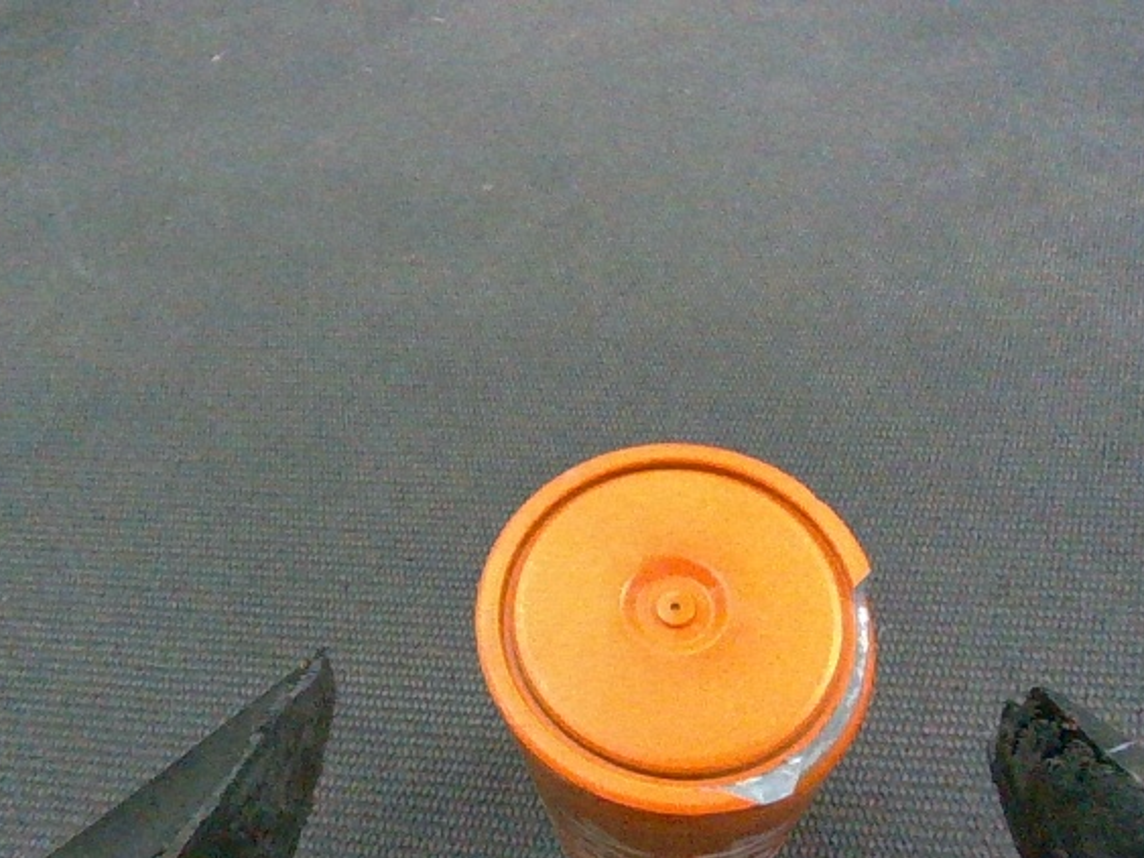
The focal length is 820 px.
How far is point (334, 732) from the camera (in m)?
0.17
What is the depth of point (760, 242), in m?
0.26
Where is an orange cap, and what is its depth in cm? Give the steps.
Pixel: (671, 608)
Endpoints: (478, 628), (862, 628)
Apparent size = 862 - 478 = 384 px
Physical size: about 4.2 cm
Depth = focal length * physical size / apparent size = 820 * 4.2 / 384 = 9.0 cm
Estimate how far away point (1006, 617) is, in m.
0.18
